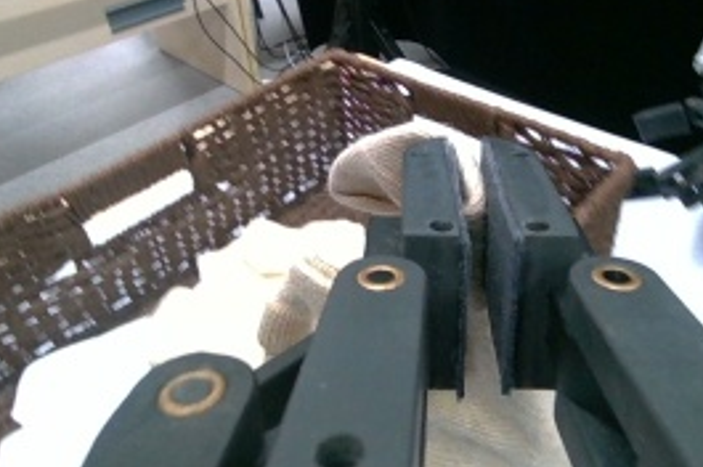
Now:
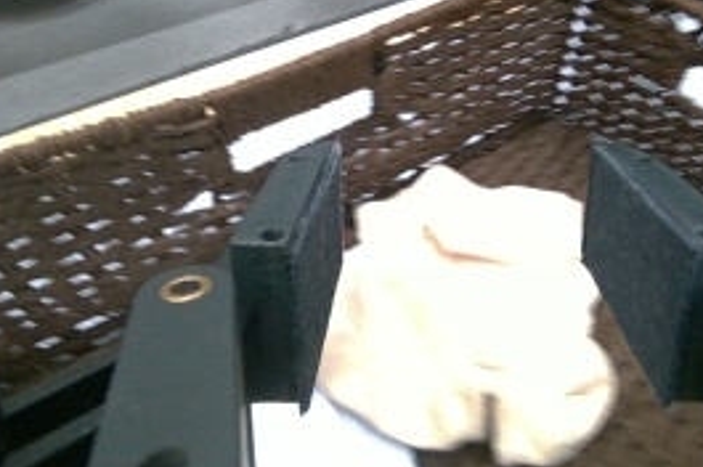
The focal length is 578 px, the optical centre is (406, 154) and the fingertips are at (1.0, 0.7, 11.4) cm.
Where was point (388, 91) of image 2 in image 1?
[203, 170]
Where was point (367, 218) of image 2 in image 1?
[205, 265]
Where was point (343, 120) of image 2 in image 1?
[172, 197]
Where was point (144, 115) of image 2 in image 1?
[14, 210]
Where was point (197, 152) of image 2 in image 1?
[59, 233]
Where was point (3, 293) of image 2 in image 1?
out of view
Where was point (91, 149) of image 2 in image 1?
out of view
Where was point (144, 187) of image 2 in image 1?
[20, 264]
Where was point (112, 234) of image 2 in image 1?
out of view
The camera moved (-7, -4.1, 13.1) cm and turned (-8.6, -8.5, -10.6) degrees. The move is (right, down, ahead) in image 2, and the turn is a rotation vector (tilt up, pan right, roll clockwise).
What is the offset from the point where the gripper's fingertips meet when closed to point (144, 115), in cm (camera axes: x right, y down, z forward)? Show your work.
Match in image 1: (14, 210)
Lens distortion: small
Corrected for the turn = (14, 210) rotated by (8.6, 8.5, 10.6) degrees = (131, 62)
Disparity in y = 62 - 115 = -53 px
Pixels from centre = 62 - 154 = -92 px
Depth = (focal length * move down - pixels from centre * move ahead) / disparity = (578 * (-4.1) - (-92) * 13.1) / (-53) = (-2369.8 - (-1205.2)) / (-53) = -1164.6 / (-53) = 22.0 cm
Right of the camera = (x - centre x) * depth / focal length = (144 - 406) * 22.0 / 578 = -10.0 cm
Down from the camera = (y - centre y) * depth / focal length = (115 - 154) * 22.0 / 578 = -1.5 cm
From the fingertips = (right, down, depth) - fingertips = (-10.0, -1.5, 22.0) - (1.0, 0.7, 11.4) = (-11.0, -2.2, 10.6) cm
Between the fingers? no
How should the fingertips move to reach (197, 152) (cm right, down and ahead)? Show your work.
Match in image 1: (59, 233)
Lens distortion: small
Corrected for the turn = (59, 233) rotated by (8.6, 8.5, 10.6) degrees = (167, 91)
Disparity in y = 91 - 152 = -61 px
Pixels from centre = 91 - 154 = -63 px
Depth = (focal length * move down - pixels from centre * move ahead) / disparity = (578 * (-4.1) - (-63) * 13.1) / (-61) = (-2369.8 - (-825.3)) / (-61) = -1544.5 / (-61) = 25.3 cm
Right of the camera = (x - centre x) * depth / focal length = (197 - 406) * 25.3 / 578 = -9.1 cm
Down from the camera = (y - centre y) * depth / focal length = (152 - 154) * 25.3 / 578 = -0.1 cm
From the fingertips = (right, down, depth) - fingertips = (-9.1, -0.1, 25.3) - (1.0, 0.7, 11.4) = (-10.1, -0.8, 13.9) cm
Between the fingers? no
